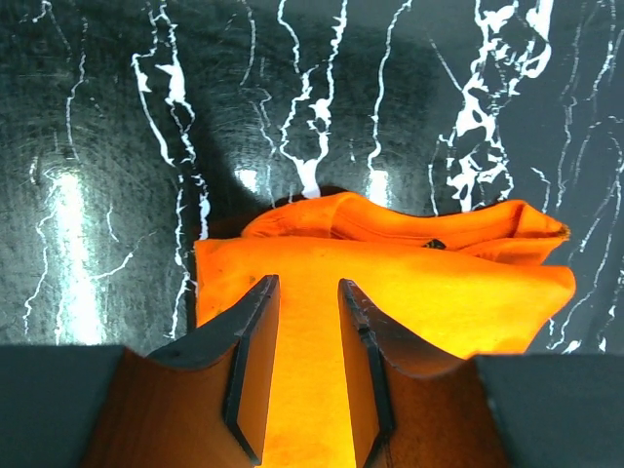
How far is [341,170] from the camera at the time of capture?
0.630 ft

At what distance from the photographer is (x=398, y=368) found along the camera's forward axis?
63 mm

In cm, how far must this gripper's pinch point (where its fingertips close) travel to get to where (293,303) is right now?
3.2

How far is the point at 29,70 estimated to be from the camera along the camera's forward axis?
136 mm

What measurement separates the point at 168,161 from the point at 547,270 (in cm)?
21.4

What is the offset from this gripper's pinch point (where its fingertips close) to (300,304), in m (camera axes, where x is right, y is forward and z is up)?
(-0.004, 0.030, -0.012)

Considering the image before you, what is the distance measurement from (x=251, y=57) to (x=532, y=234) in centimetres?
19.7

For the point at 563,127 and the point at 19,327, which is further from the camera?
the point at 563,127

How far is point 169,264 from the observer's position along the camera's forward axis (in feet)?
0.58

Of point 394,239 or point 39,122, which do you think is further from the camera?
point 394,239

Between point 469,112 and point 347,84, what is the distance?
0.08 metres

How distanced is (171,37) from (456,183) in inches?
6.47

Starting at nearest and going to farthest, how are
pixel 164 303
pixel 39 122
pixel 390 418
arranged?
pixel 390 418, pixel 39 122, pixel 164 303

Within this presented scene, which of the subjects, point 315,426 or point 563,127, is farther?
point 563,127

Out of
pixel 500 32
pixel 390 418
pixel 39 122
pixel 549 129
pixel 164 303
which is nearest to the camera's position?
pixel 390 418

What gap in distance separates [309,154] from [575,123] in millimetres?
182

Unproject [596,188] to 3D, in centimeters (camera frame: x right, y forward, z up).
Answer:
(20.0, 26.6, 3.5)

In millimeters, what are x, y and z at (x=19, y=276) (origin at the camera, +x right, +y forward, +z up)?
(-121, 155, -16)

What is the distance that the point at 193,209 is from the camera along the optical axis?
0.17m

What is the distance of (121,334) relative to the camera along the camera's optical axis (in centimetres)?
17.7

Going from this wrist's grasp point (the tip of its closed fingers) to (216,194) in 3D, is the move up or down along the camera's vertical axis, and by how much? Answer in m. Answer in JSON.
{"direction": "up", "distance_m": 0.039}

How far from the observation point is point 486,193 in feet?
0.76

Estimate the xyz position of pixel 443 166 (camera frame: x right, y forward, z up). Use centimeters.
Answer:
(7.3, 21.3, 4.0)

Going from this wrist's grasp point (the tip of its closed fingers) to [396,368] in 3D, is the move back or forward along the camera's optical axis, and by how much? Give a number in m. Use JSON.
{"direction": "back", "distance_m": 0.086}

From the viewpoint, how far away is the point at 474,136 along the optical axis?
21.5cm

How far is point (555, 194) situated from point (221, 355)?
26.1 centimetres

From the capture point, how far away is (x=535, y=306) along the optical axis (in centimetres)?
22.3
